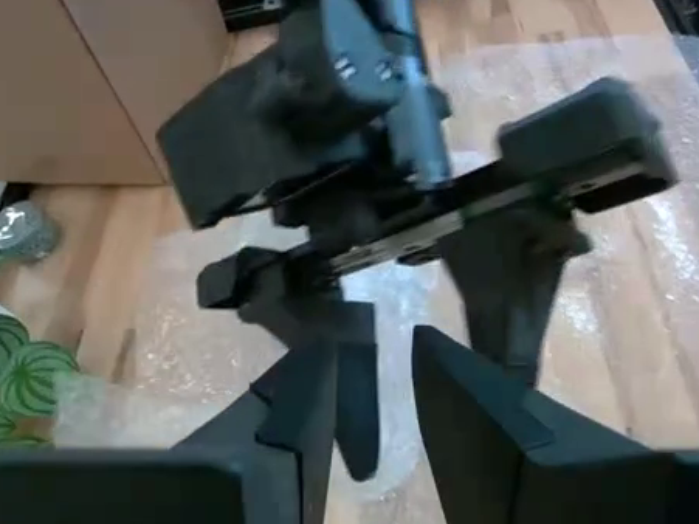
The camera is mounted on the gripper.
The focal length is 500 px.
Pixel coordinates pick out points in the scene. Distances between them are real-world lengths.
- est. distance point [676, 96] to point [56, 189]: 66 cm
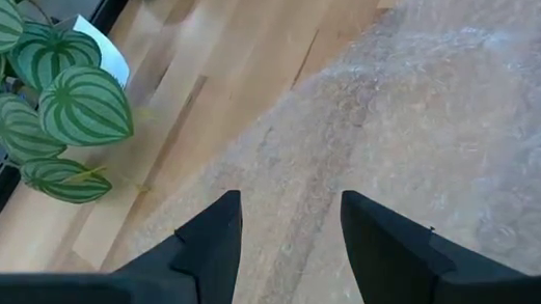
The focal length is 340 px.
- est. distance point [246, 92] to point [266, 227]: 10 cm
